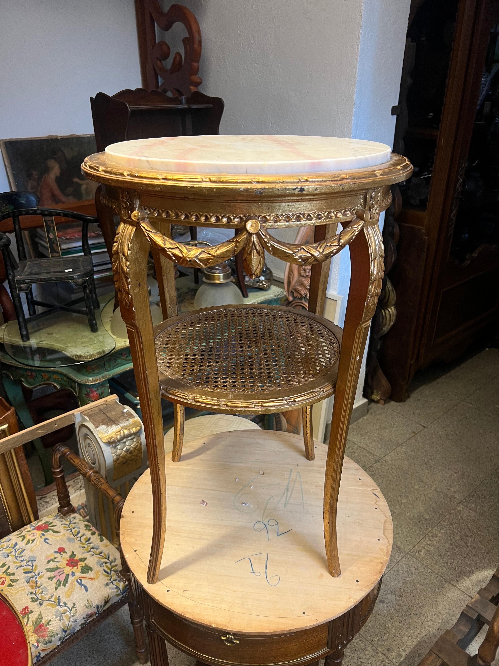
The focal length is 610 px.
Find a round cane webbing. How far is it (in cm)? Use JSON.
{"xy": [246, 349], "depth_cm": 119.5}
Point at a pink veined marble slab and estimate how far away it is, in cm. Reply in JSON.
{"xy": [247, 154], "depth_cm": 88.7}
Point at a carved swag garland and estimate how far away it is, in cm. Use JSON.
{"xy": [228, 248], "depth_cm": 86.7}
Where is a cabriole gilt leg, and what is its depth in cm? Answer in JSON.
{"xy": [144, 369], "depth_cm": 100.3}
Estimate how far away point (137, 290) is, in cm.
94.6
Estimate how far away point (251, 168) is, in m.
0.828
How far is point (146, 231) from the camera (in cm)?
89.0
